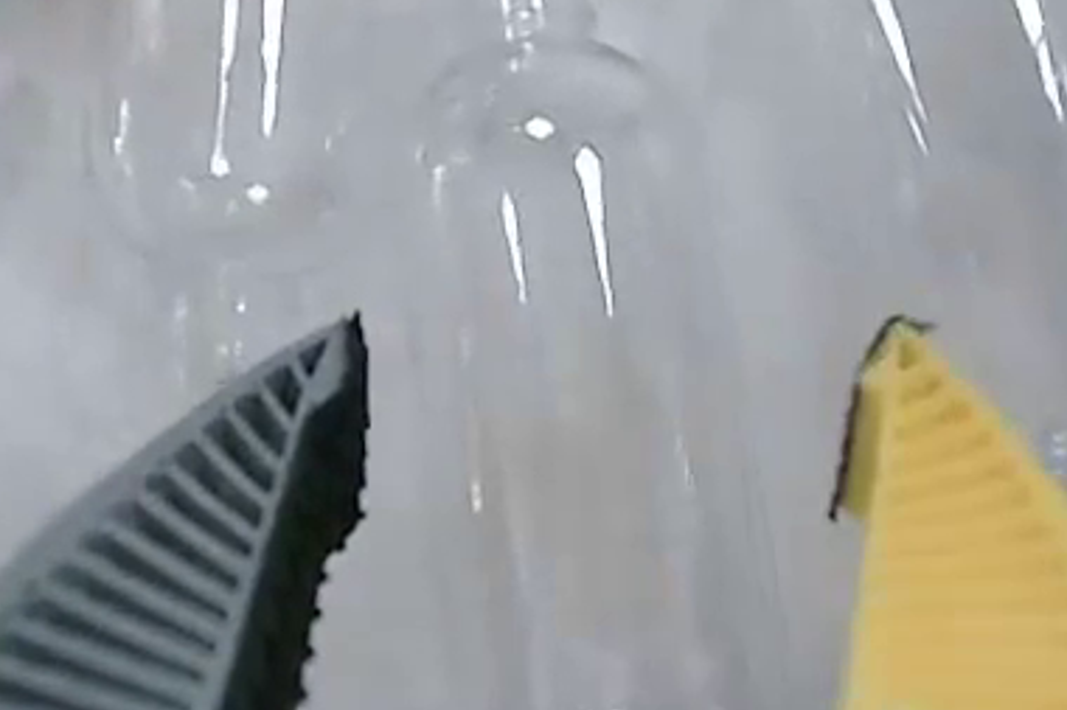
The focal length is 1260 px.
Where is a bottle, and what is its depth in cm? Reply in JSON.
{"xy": [602, 537], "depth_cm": 19.3}
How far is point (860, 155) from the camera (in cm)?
19.1
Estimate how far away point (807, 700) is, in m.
0.19
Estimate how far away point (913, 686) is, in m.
0.08
